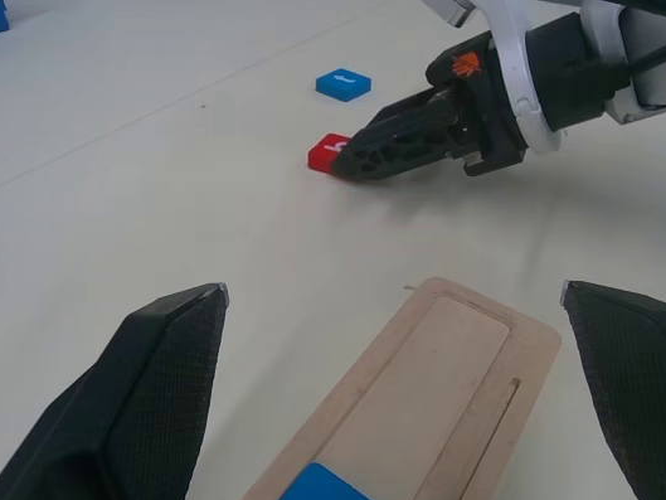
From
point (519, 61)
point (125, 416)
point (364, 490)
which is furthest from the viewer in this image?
point (519, 61)

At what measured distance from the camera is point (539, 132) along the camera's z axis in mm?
223

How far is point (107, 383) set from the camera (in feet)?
0.217

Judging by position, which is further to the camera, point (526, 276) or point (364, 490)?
point (526, 276)

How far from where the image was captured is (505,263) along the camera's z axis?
0.231 m

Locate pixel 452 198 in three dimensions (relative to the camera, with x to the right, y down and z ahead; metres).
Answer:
(0.065, -0.028, 0.270)

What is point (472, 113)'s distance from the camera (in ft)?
0.769

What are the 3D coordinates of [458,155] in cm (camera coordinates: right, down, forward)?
(6.3, -4.7, 24.8)

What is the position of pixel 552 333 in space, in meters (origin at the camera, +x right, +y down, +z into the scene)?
(0.088, 0.033, 0.198)

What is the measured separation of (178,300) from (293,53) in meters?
0.397

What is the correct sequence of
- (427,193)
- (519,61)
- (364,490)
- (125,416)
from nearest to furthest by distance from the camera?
(125,416) < (364,490) < (519,61) < (427,193)

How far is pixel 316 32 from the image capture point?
0.488 m

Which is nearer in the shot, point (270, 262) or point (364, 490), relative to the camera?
point (364, 490)

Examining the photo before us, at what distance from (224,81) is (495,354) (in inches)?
11.89

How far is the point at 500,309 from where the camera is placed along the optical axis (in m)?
0.209

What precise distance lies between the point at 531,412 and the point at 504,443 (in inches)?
0.70

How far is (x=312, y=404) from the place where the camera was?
17.5 centimetres

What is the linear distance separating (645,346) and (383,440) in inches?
4.18

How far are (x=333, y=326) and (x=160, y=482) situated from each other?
0.134 meters

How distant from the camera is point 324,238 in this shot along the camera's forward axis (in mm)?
245

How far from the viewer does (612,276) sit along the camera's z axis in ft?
0.740

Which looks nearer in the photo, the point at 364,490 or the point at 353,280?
the point at 364,490

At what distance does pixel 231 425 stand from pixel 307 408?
0.026m
